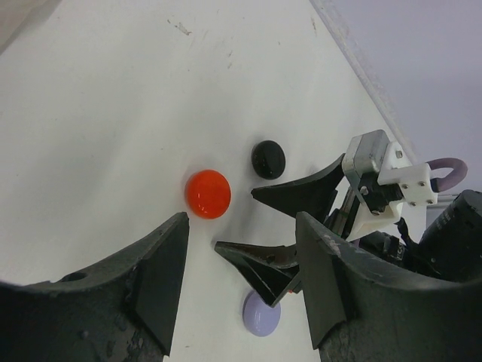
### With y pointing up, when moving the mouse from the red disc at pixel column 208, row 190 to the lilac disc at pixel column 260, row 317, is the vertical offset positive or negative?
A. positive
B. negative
B. negative

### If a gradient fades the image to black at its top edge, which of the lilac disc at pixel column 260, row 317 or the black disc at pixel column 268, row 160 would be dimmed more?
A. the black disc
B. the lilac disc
A. the black disc

